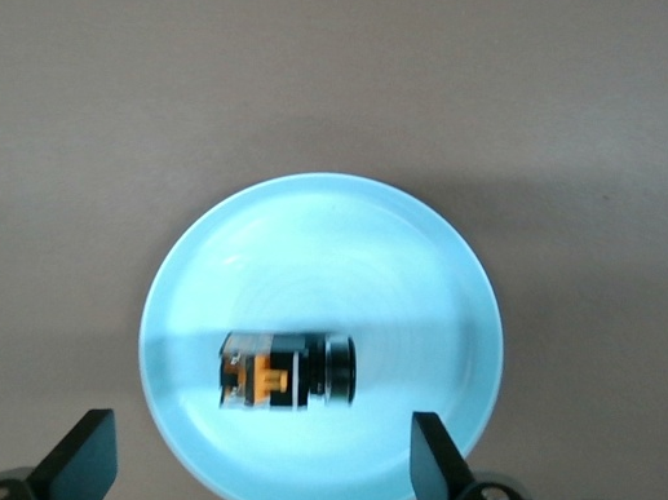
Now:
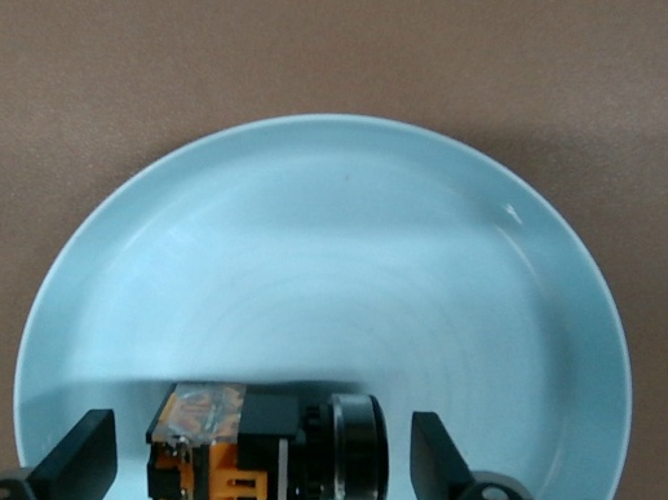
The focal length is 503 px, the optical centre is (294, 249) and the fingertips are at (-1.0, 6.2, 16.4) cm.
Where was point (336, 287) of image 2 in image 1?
[328, 272]
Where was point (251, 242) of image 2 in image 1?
[275, 246]
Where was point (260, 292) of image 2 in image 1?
[281, 276]
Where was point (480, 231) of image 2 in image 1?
[414, 240]
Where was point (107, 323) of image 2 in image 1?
[191, 296]
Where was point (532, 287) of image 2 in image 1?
[447, 273]
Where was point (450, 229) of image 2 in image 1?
[396, 238]
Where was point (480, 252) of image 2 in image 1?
[415, 252]
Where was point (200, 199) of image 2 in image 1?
[246, 222]
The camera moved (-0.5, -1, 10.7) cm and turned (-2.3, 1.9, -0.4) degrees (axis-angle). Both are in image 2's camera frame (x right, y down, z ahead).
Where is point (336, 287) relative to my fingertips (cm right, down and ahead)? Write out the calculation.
Same point in image 1: (328, 272)
Lens distortion: small
Corrected for the turn = (328, 272) rotated by (2.3, -1.9, 0.4) degrees = (311, 252)
Disparity in y = 252 - 287 = -35 px
Pixels from centre = 252 - 249 = 3 px
Depth = (focal length · move down - pixels from centre · move ahead) / disparity = (503 · (-1) - 3 · 10.7) / (-35) = (-503 - 32.1) / (-35) = -535.1 / (-35) = 15.3 cm
Right of the camera = (x - centre x) · depth / focal length = (336 - 294) · 15.3 / 503 = 1.3 cm
Down from the camera = (y - centre y) · depth / focal length = (287 - 249) · 15.3 / 503 = 1.2 cm
Offset = (right, down, depth) - fingertips = (1.3, 1.2, 15.3) - (-1.0, 6.2, 16.4) = (2.3, -5.0, -1.1) cm
Would the fingertips close on that exact spot? no
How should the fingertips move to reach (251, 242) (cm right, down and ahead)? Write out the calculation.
Same point in image 1: (275, 246)
Lens distortion: small
Corrected for the turn = (275, 246) rotated by (2.3, -1.9, 0.4) degrees = (258, 226)
Disparity in y = 226 - 242 = -16 px
Pixels from centre = 226 - 249 = -23 px
Depth = (focal length · move down - pixels from centre · move ahead) / disparity = (503 · (-1) - (-23) · 10.7) / (-16) = (-503 - (-246.1)) / (-16) = -256.9 / (-16) = 16.1 cm
Right of the camera = (x - centre x) · depth / focal length = (251 - 294) · 16.1 / 503 = -1.4 cm
Down from the camera = (y - centre y) · depth / focal length = (242 - 249) · 16.1 / 503 = -0.2 cm
Offset = (right, down, depth) - fingertips = (-1.4, -0.2, 16.1) - (-1.0, 6.2, 16.4) = (-0.4, -6.4, -0.3) cm
Would the fingertips close on that exact spot? no
